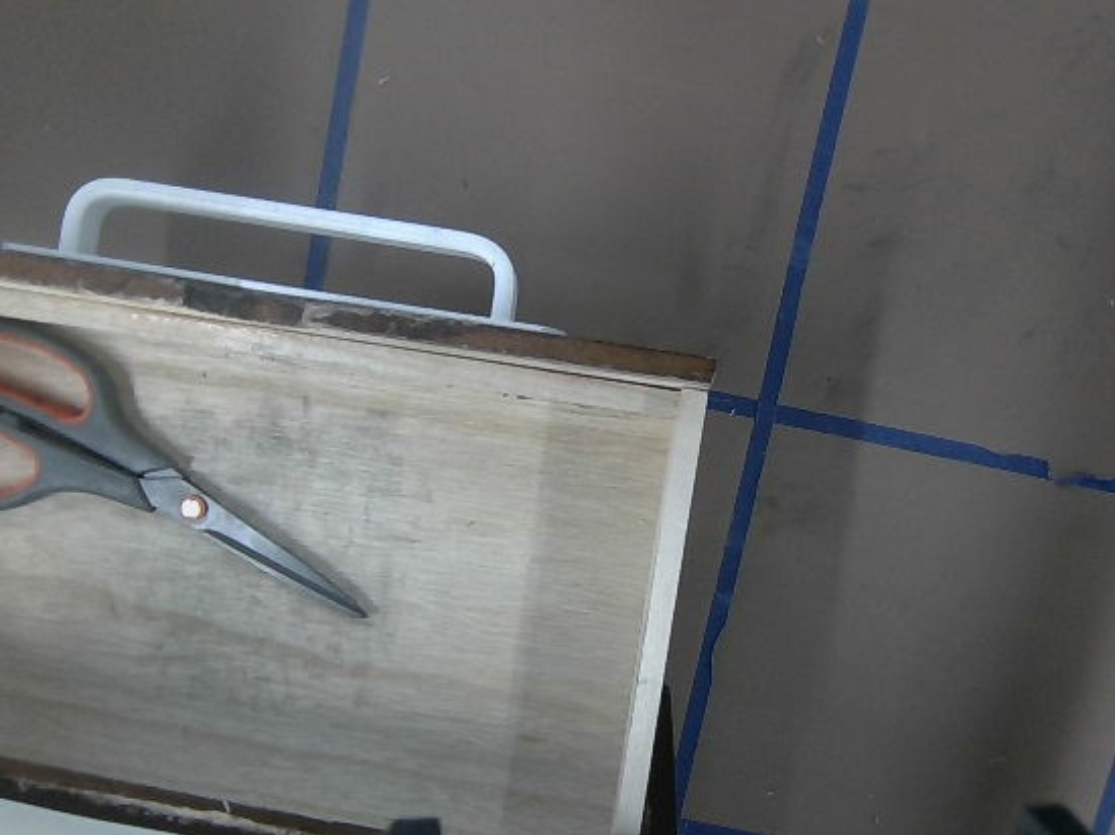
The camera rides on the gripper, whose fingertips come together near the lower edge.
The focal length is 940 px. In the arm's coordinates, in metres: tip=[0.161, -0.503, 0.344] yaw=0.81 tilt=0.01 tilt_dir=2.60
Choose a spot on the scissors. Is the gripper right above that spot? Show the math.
Scissors: at (69, 430)
Spot straight below the gripper: (683, 537)
Error right in the picture ≈ -0.242 m
Error up in the picture ≈ 0.068 m
Picture right, in the arm's axes = (cos(yaw), sin(yaw)) = (cos(0.81), sin(0.81)) = (0.689, 0.724)
Picture up, in the arm's axes = (-sin(yaw), cos(yaw)) = (-0.724, 0.689)
Move = error right × picture right + error up × picture up = -0.242 × (0.689, 0.724) + 0.068 × (-0.724, 0.689) = (-0.216, -0.128) m
Goal = tip + move = (0.161, -0.503) + (-0.216, -0.128) = (-0.055, -0.631) m
Distance to move = √((-0.216)² + (-0.128)²) = 0.251 m
Lined up (within 0.02 m)? 0.251 ≥ 0.02, so no
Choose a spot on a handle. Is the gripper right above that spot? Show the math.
Handle: at (96, 197)
Spot straight below the gripper: (683, 537)
Error right in the picture ≈ -0.212 m
Error up in the picture ≈ 0.152 m
Picture right, in the arm's axes = (cos(yaw), sin(yaw)) = (cos(0.81), sin(0.81)) = (0.689, 0.724)
Picture up, in the arm's axes = (-sin(yaw), cos(yaw)) = (-0.724, 0.689)
Move = error right × picture right + error up × picture up = -0.212 × (0.689, 0.724) + 0.152 × (-0.724, 0.689) = (-0.256, -0.049) m
Goal = tip + move = (0.161, -0.503) + (-0.256, -0.049) = (-0.095, -0.552) m
Distance to move = √((-0.256)² + (-0.049)²) = 0.261 m
Lined up (within 0.02 m)? 0.261 ≥ 0.02, so no
